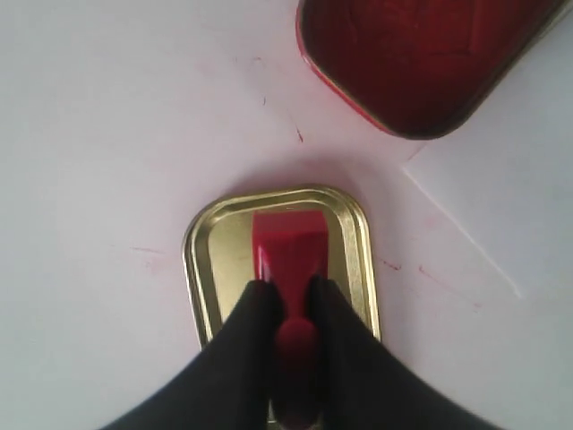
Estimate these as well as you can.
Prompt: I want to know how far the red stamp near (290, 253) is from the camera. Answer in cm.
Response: ~11 cm

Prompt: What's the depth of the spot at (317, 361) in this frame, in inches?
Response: ~4 in

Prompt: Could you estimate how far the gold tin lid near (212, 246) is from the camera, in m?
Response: ~0.21 m

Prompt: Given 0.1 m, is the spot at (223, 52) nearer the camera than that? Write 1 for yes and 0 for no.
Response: 0

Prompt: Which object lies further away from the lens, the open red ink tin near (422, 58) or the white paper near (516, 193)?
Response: The white paper

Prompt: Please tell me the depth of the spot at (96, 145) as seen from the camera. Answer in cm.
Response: ~20 cm

